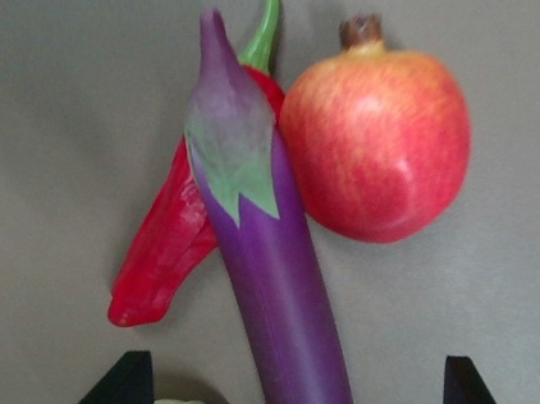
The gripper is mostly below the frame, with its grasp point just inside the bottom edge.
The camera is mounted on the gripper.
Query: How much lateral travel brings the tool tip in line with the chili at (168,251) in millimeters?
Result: left by 59
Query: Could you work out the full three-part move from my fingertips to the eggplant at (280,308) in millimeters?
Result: left by 8, up by 18, forward by 25
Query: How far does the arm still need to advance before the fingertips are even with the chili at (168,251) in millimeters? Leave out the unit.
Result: 49
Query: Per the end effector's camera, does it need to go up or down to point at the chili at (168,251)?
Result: up
